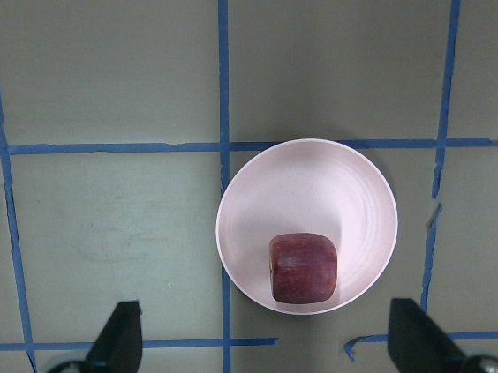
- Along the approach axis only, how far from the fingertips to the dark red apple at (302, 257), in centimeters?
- 24 cm.
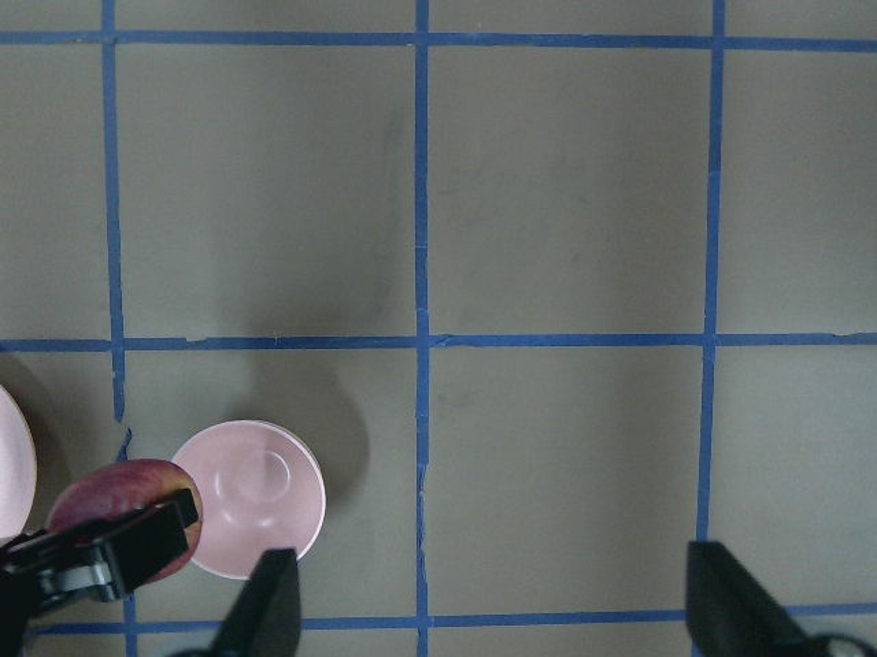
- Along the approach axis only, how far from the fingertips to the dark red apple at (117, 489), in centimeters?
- 20 cm.
